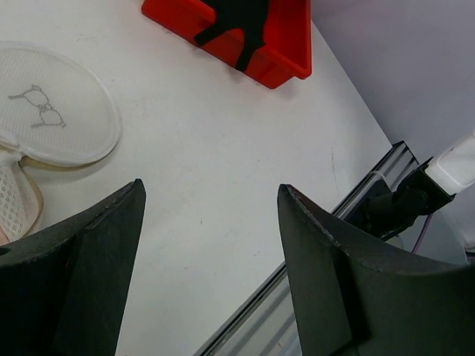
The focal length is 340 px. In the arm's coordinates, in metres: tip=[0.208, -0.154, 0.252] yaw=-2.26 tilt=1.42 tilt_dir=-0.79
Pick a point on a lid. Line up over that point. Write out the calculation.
Lid: at (26, 94)
Where the gripper would land: (80, 269)
Error right in the picture ≈ -0.092 m
Error up in the picture ≈ 0.164 m
Picture right, in the arm's axes = (cos(yaw), sin(yaw)) = (cos(-2.26), sin(-2.26)) = (-0.636, -0.772)
Picture up, in the arm's axes = (-sin(yaw), cos(yaw)) = (0.772, -0.636)
Move = error right × picture right + error up × picture up = -0.092 × (-0.636, -0.772) + 0.164 × (0.772, -0.636) = (0.185, -0.033) m
Target = tip + move = (0.208, -0.154) + (0.185, -0.033) = (0.393, -0.187) m
Length of the move = √(0.185² + (-0.033)²) = 0.188 m
Lined up before the move (within 0.02 m)? 0.188 ≥ 0.02, so no
